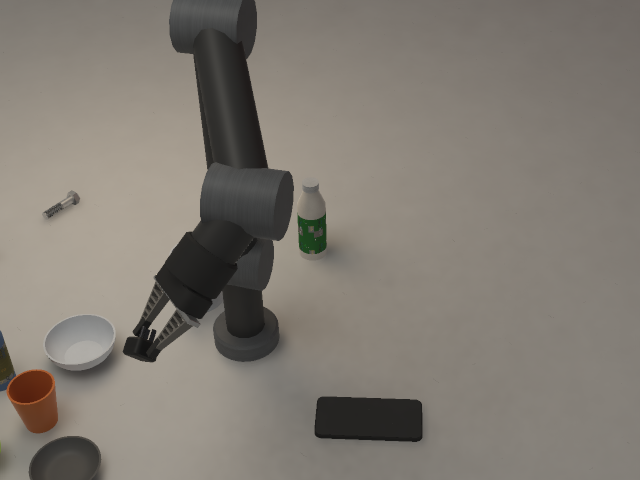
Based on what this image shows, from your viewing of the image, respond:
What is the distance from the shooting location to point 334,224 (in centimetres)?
178.5

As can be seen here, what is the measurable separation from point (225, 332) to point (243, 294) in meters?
0.103

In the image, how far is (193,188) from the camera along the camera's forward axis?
1888 millimetres

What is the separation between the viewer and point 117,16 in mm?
2511

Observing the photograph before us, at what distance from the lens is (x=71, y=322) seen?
1548mm

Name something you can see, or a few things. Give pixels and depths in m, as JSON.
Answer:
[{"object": "charger", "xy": [140, 345], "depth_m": 1.100}, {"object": "bolt", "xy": [62, 204], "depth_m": 1.827}]

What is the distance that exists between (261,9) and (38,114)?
0.709 meters

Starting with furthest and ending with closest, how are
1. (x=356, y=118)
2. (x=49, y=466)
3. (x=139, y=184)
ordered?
(x=356, y=118)
(x=139, y=184)
(x=49, y=466)

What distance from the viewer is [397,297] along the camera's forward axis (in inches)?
63.83

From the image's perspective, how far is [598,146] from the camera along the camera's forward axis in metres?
1.968

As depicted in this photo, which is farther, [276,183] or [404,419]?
[404,419]

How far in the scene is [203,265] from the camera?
106.9 centimetres

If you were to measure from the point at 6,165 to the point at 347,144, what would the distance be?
72.2 centimetres

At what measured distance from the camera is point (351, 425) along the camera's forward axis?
54.88 inches

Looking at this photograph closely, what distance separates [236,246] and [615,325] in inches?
30.21

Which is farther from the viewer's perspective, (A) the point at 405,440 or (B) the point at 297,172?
(B) the point at 297,172

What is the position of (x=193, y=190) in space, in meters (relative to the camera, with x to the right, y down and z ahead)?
(-0.255, -0.100, 1.883)

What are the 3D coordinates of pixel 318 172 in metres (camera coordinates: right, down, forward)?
(-0.003, -0.139, 1.920)
